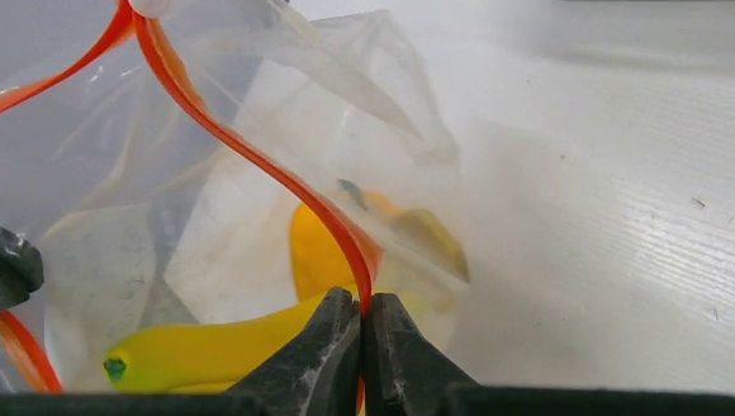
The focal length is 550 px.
The depth gap between pixel 696,289 and the farther pixel 504,165 is 104 mm.
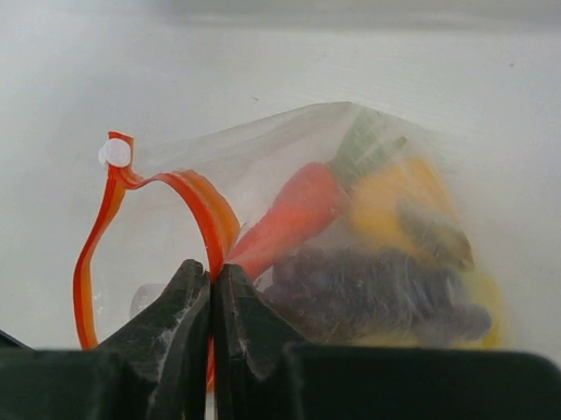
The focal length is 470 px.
The depth gap between pixel 458,64 and the farther pixel 31,7 is 144 mm.
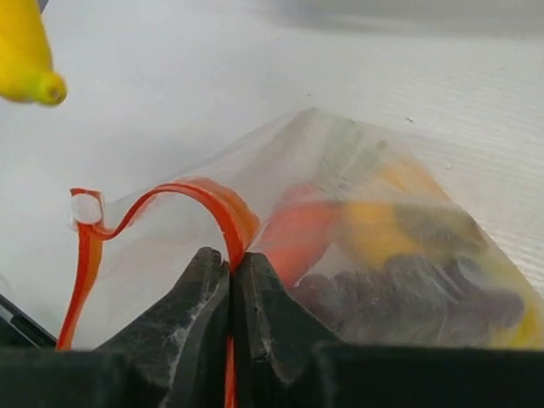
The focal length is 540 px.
The depth gap between pixel 471,327 and the farther pixel 99,149 is 225 mm.
